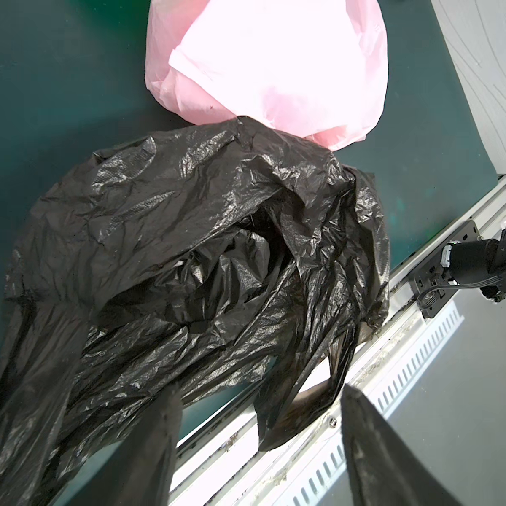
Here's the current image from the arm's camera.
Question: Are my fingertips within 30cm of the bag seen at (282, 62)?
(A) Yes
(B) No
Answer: A

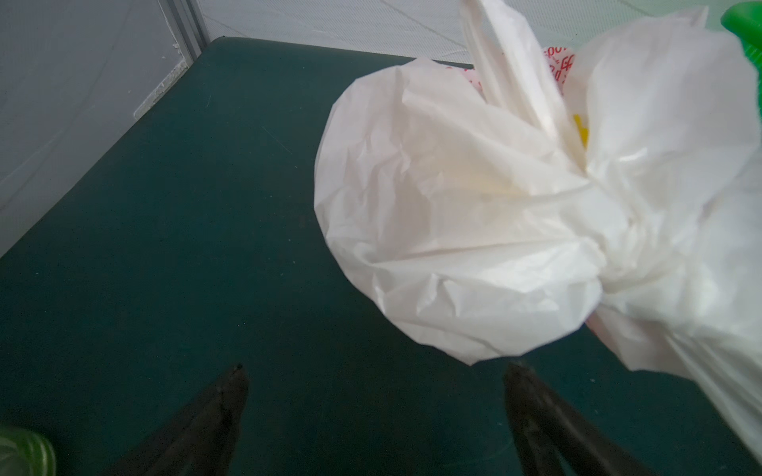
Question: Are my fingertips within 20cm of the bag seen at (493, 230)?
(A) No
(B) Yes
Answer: B

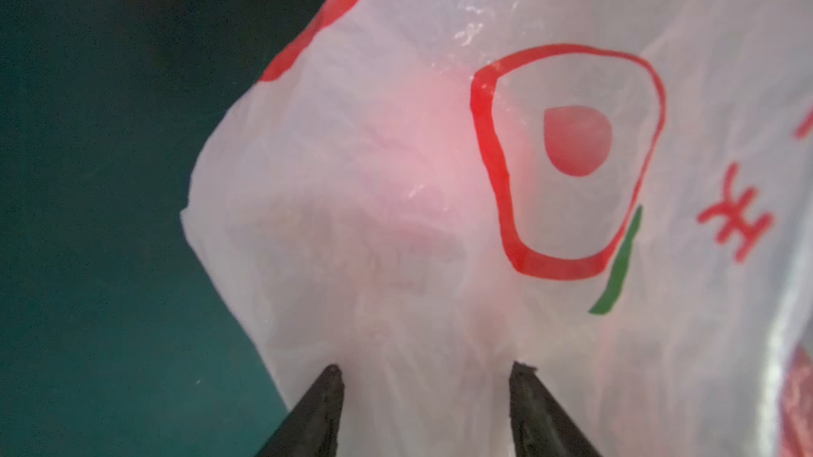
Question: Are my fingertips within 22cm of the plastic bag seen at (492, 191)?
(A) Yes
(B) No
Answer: A

